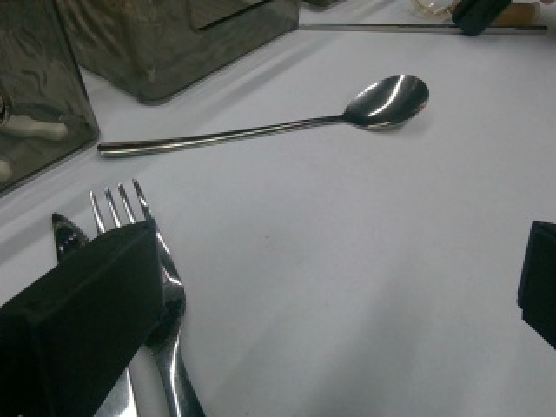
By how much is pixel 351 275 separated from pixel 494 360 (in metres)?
0.063

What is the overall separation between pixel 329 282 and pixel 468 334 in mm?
59

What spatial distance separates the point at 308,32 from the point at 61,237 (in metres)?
0.231

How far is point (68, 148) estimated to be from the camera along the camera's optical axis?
187 millimetres

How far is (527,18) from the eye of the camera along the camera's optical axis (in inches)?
13.30

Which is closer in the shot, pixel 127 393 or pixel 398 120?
pixel 127 393

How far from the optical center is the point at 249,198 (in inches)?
7.13

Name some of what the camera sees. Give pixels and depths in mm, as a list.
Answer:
- knife (65, 231): 161 mm
- fork (174, 301): 143 mm

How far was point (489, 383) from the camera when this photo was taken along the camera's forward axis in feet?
0.434

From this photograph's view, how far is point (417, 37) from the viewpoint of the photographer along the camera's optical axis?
1.004 feet

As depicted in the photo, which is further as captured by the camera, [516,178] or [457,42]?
[457,42]

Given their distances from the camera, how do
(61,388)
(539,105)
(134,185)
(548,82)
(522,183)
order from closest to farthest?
(61,388), (134,185), (522,183), (539,105), (548,82)

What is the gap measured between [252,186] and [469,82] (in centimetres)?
19.1

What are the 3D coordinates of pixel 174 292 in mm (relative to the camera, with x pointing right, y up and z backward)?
(-39, -32, -146)

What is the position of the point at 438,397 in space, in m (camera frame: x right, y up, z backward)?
(0.057, -0.066, -0.128)

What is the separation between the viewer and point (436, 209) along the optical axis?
0.185 metres

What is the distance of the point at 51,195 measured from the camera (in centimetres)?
17.4

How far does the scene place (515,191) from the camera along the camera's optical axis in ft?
0.646
